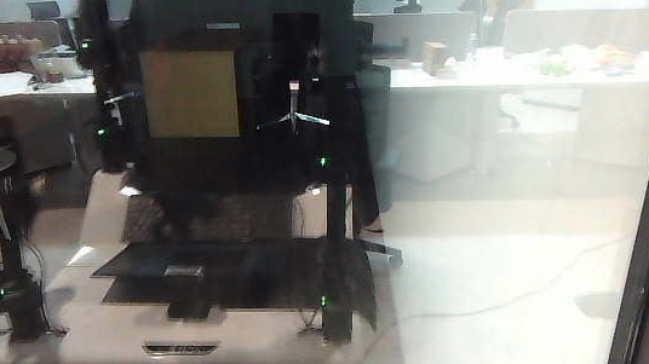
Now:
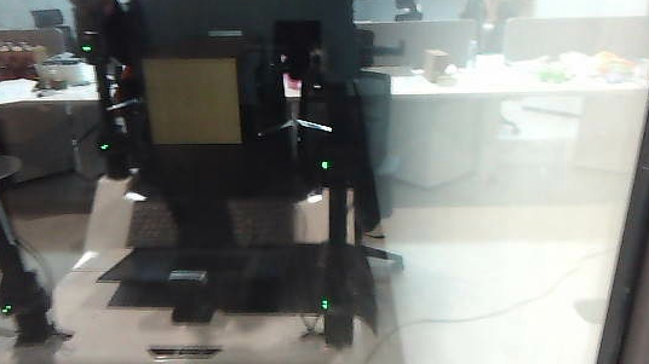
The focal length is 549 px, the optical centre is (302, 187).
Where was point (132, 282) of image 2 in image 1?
[127, 277]
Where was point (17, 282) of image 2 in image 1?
[12, 277]
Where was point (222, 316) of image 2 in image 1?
[218, 311]
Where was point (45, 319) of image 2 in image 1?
[39, 315]
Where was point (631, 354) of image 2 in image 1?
[646, 356]
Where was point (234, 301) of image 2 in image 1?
[231, 297]
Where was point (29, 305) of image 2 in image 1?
[24, 301]
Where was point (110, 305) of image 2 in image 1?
[105, 301]
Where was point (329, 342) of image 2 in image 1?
[328, 338]
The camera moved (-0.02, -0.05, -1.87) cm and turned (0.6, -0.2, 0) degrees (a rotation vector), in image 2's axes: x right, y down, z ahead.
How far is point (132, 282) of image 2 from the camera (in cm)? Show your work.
Same point in image 1: (127, 277)
Lens distortion: small
With the camera's turn undone = (127, 277) rotated by (-0.6, 0.2, 0) degrees = (129, 283)
Parallax in x = 129 − 132 = -3 px, too small to triangulate
Depth ≈ 125.3 cm
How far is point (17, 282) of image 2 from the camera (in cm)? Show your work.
Same point in image 1: (12, 277)
Lens distortion: small
With the camera's turn undone = (12, 277) rotated by (-0.6, 0.2, 0) degrees = (14, 283)
Parallax in x = 14 − 17 = -3 px, too small to triangulate
Depth ≈ 105.8 cm
